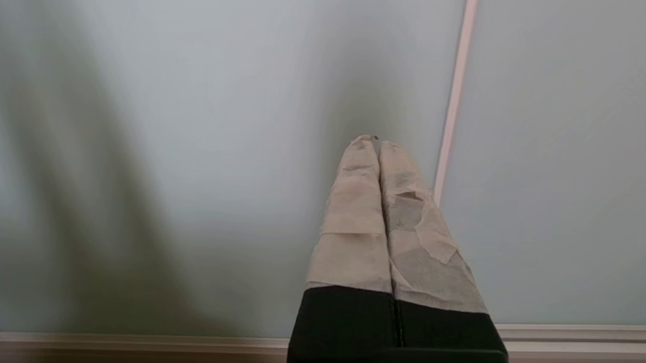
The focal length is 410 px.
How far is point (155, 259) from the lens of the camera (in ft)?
2.516

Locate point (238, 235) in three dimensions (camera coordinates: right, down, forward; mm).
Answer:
(-150, 96, 736)

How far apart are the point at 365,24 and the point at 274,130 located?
204 mm

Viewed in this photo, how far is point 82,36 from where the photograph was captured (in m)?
0.547

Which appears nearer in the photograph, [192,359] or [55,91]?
[55,91]

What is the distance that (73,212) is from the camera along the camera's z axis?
70.5cm

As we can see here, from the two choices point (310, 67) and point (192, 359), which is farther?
point (192, 359)

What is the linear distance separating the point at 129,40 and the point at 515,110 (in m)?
0.559

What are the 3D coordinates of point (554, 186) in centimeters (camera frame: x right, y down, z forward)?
(39.6, 0.9, 68.1)

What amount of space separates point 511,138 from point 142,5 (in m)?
0.562

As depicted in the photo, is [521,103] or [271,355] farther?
[271,355]

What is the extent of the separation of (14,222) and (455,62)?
771 mm

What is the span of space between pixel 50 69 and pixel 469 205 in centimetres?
67.7

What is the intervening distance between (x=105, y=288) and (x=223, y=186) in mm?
355

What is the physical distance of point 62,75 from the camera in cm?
57.6

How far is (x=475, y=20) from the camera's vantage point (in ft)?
1.734

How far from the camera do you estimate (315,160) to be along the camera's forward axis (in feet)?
2.136

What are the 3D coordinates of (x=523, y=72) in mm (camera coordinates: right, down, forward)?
(288, -156, 569)

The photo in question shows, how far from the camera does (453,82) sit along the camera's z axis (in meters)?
0.577

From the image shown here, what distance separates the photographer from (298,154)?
645mm

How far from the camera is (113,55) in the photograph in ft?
1.839
